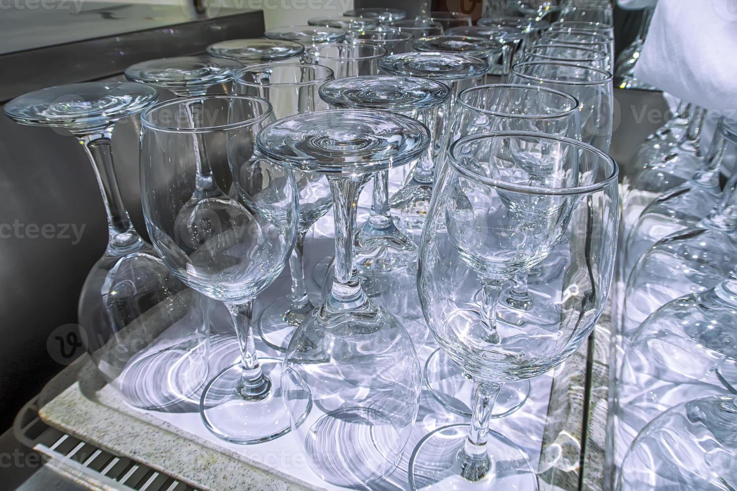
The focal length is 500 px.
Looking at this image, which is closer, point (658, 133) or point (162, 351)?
point (162, 351)

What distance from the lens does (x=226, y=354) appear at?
44cm

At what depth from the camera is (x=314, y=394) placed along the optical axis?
1.10 ft

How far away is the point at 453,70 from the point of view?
1.46 feet

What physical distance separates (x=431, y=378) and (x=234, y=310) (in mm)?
162

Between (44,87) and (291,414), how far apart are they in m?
0.37

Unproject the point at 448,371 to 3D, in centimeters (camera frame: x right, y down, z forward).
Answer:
(6, 10, 40)

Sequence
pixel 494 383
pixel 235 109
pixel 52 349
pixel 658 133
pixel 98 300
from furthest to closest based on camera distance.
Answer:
pixel 658 133, pixel 52 349, pixel 98 300, pixel 235 109, pixel 494 383

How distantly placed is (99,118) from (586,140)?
15.5 inches

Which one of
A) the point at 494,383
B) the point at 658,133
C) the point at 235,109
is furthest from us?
the point at 658,133

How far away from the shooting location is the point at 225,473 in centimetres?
32

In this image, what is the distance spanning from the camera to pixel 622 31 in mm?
914

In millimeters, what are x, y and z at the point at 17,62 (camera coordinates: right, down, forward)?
(-309, -161, 441)

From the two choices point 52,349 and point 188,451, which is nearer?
point 188,451

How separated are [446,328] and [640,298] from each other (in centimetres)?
28

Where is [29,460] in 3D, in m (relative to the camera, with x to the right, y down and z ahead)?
(-0.24, 0.15, 0.36)

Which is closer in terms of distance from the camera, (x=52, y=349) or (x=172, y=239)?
(x=172, y=239)

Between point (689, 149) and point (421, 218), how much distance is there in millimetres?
400

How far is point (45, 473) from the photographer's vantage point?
352 millimetres

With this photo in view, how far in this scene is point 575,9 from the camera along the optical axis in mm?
953

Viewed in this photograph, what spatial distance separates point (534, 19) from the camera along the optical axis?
2.74 ft

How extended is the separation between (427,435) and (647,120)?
0.68 m

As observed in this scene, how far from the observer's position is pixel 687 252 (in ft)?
1.55
